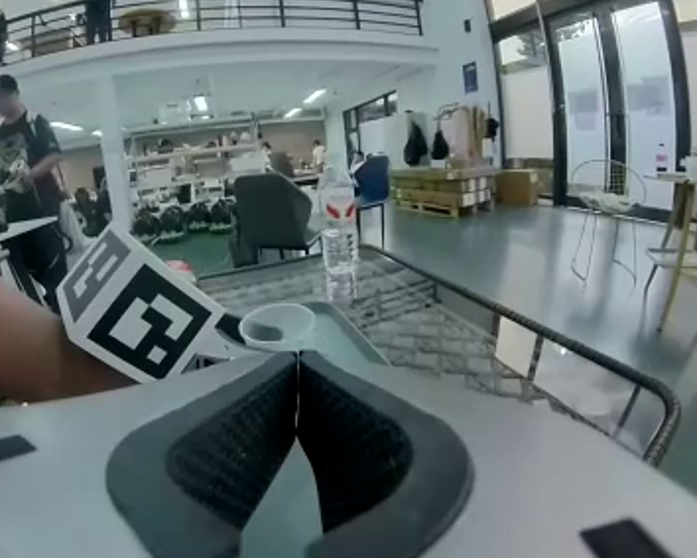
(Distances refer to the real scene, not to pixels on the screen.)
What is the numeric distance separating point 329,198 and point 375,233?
108.87 inches

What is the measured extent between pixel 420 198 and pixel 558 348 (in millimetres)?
3943

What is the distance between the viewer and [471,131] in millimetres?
3951

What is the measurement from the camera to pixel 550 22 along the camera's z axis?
2.655 meters

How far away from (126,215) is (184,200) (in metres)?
0.867

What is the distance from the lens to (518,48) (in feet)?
10.567

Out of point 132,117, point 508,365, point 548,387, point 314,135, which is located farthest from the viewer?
point 314,135

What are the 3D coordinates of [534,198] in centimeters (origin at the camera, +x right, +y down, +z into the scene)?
(265.0, -100.6, 384.7)

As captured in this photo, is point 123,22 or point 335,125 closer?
point 123,22

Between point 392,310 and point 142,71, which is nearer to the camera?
point 392,310

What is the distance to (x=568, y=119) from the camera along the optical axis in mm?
3085

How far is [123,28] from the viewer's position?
8.117ft

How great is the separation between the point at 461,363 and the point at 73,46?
5512 millimetres

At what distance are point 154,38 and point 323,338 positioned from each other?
4.337 metres

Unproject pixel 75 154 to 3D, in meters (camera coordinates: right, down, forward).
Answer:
(-6.492, -2.657, 4.858)

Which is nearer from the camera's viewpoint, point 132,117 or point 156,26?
point 156,26

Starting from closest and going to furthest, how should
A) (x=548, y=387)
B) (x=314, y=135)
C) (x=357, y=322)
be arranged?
(x=548, y=387) < (x=357, y=322) < (x=314, y=135)

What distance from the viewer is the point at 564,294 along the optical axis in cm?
176.8

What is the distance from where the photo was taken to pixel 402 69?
4.723 m

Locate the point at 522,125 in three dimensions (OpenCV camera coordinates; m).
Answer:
(2.606, -2.054, 3.702)

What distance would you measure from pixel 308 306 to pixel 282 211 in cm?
105.2

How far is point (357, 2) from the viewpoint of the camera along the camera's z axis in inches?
139.12

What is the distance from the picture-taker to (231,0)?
291.0 centimetres
